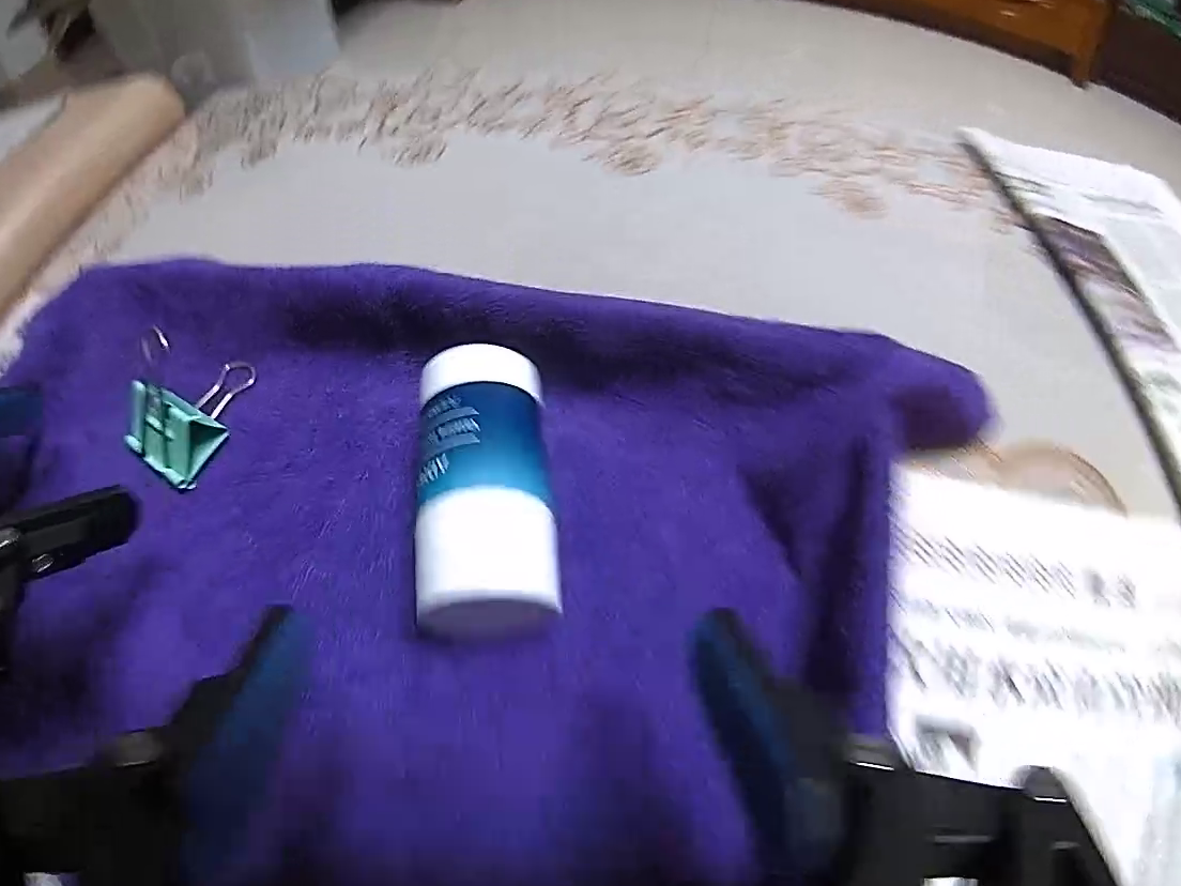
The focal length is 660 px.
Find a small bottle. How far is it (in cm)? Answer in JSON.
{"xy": [485, 501], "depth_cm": 15.5}
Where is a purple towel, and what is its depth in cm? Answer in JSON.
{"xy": [496, 883], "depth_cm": 13.5}
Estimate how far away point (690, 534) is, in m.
0.178
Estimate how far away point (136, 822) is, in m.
0.061
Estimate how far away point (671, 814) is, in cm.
13.8
